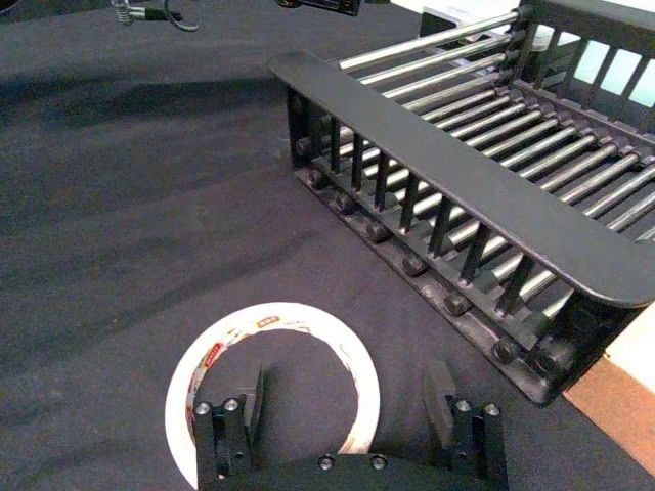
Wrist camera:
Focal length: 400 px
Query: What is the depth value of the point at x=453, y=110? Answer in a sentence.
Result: I'd estimate 34.5 centimeters.
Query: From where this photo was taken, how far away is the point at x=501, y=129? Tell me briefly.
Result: Roughly 31.9 centimeters from the viewpoint.
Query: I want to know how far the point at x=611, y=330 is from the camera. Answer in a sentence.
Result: The depth is 13.2 centimeters.
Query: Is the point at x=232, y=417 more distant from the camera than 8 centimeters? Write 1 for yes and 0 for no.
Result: 1
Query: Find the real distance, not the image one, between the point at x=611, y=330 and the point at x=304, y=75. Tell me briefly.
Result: Best guess: 18.4 centimeters.
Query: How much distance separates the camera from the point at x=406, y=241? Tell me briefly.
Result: 22.3 centimeters.
